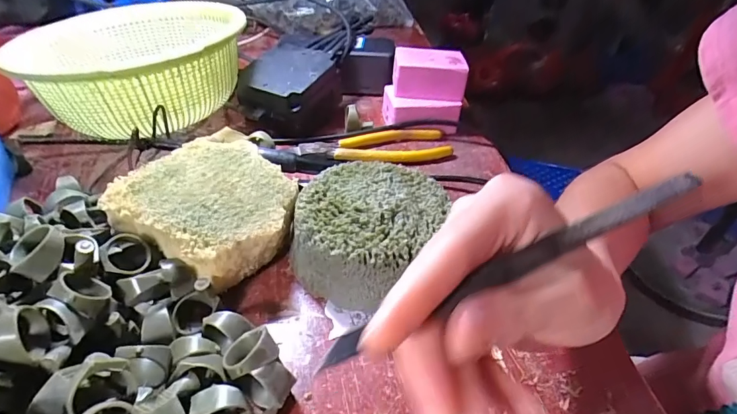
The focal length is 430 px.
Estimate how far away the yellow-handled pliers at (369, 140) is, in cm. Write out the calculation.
Edges: (292, 149), (453, 149)
Physical span across the view: about 14.7 cm
Span in the image = 453 - 292 = 161 px
Depth = focal length * physical span / span in the image = 430 * 14.7 / 161 = 39.3 cm
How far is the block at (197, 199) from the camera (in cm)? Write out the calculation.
Edges: (119, 175), (265, 265)
Physical span across the view: about 11.7 cm
Span in the image = sqrt((265 - 119)^2 + (265 - 175)^2) = 172 px
Depth = focal length * physical span / span in the image = 430 * 11.7 / 172 = 29.2 cm
